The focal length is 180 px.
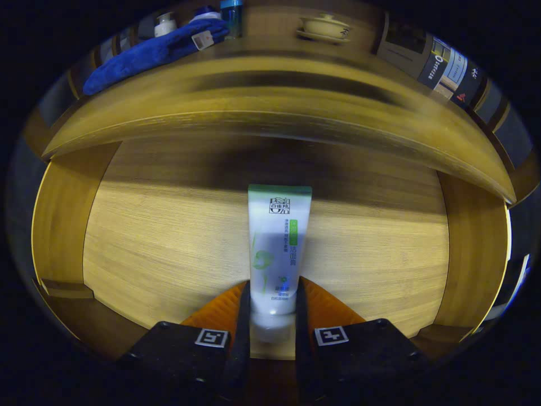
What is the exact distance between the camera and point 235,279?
146 mm

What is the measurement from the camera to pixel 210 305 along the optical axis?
0.319 feet

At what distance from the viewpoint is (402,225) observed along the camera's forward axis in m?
0.147

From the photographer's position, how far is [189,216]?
153 millimetres

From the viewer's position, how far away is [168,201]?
15.5 cm

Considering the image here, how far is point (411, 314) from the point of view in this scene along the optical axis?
0.434 ft

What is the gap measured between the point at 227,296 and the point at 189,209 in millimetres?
91

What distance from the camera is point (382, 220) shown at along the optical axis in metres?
0.149

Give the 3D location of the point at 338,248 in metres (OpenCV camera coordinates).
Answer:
(0.058, 0.044, 0.147)

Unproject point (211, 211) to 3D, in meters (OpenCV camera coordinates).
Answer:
(-0.051, 0.008, 0.153)

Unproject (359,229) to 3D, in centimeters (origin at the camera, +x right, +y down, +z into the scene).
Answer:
(7.9, 2.6, 14.9)

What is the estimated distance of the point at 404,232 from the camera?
14.7 centimetres

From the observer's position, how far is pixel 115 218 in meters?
0.154
